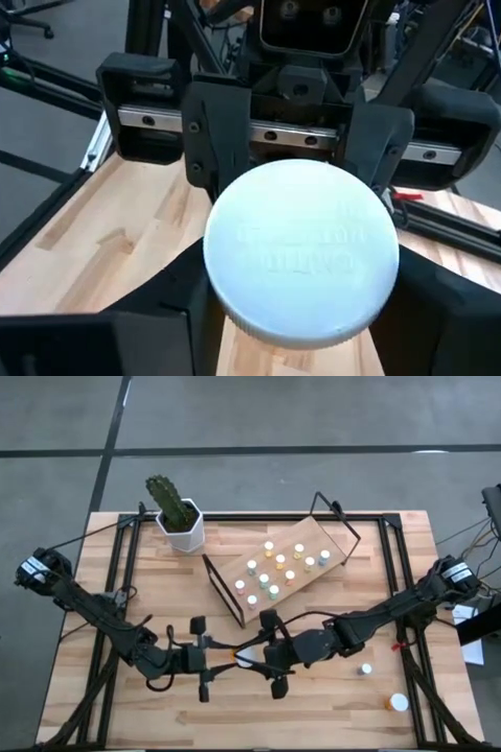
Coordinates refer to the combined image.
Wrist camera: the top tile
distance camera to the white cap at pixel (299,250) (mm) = 73
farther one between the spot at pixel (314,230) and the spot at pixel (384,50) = spot at pixel (384,50)
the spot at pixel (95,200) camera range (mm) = 417
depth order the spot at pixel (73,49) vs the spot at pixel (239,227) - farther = spot at pixel (73,49)
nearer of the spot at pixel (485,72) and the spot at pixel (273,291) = spot at pixel (273,291)
